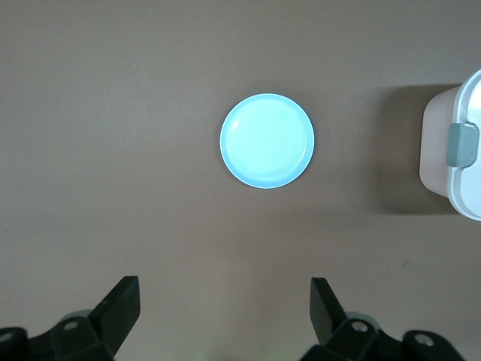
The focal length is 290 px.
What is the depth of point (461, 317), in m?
0.637
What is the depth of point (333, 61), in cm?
56.4
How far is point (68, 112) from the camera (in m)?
0.602
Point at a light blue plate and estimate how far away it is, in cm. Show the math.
Position in the image: (266, 133)
Edges: (267, 94), (267, 188)
Span in the image = 188 - 94 = 94 px
True span ~ 18.6 cm
Distance from the camera = focal length * true span / span in the image = 290 * 18.6 / 94 = 57.4 cm
